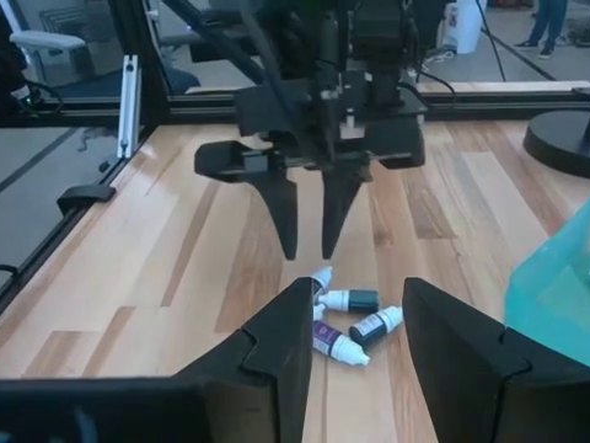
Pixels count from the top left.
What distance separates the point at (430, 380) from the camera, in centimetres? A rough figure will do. About 8 cm.
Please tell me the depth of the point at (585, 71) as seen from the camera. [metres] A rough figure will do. 3.08 m.
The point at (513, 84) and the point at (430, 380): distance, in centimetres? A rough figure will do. About 77 cm, straight-line.
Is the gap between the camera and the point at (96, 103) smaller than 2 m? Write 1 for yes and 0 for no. 1
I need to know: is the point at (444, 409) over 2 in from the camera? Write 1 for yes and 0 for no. 1
